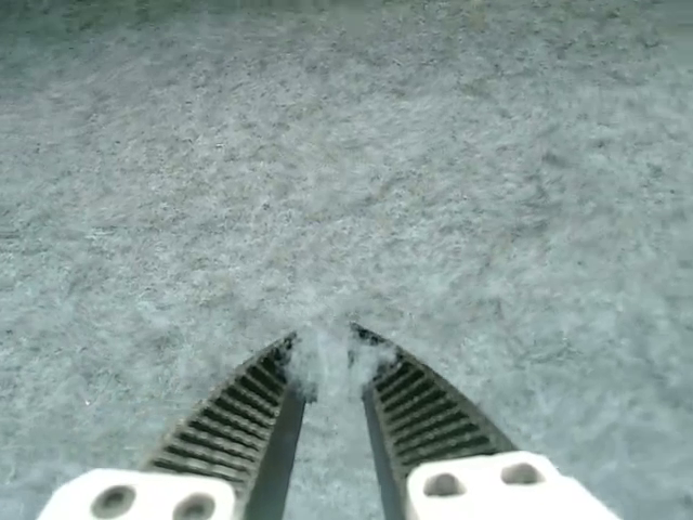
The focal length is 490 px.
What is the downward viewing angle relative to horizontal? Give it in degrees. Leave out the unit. 62
